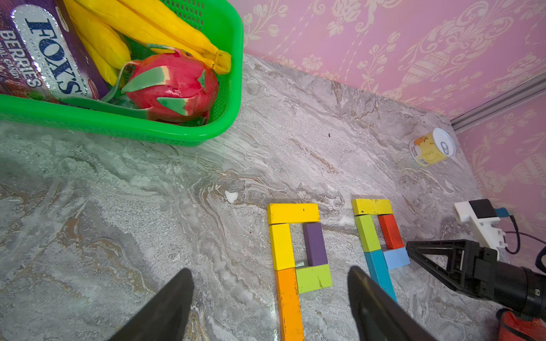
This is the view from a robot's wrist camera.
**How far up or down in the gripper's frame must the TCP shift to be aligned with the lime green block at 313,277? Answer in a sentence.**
For the arm to point straight at the lime green block at 313,277, its up/down shift in the gripper's frame is 18.3 cm down.

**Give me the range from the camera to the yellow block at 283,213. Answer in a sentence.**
Along the camera's viewing axis, the yellow block at 283,213 is 31.1 cm out.

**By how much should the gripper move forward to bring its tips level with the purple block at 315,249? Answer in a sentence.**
Along the gripper's pointing direction, the purple block at 315,249 lies ahead of the fingertips by 15.8 cm.

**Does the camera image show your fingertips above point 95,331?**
Yes.

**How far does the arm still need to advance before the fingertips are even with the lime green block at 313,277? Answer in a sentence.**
The fingertips would draw level with the lime green block at 313,277 after a forward move of 12.7 cm.

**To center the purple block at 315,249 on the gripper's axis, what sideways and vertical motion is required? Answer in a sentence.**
To line the gripper up with the purple block at 315,249 in its own frame, it should move 7.3 cm right and 16.1 cm down.

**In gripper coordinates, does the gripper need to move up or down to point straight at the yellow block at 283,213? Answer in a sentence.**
In the end effector's frame, pointing straight at the yellow block at 283,213 requires the gripper to move down.

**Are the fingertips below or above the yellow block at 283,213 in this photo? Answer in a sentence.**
The fingertips appear below the yellow block at 283,213 in the photo.

